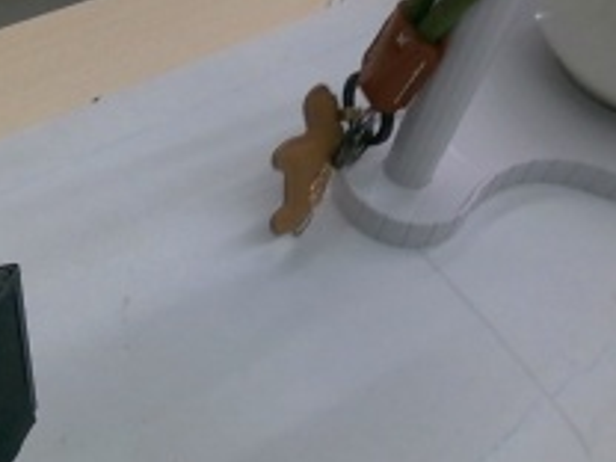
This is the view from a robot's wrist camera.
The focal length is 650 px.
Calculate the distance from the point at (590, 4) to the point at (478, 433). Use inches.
6.6 in
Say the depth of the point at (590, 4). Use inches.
10.0 in
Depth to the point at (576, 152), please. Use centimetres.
28.0 cm
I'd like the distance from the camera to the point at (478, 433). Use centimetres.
22.1 cm
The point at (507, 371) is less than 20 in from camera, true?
yep
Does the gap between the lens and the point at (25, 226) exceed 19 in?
nope
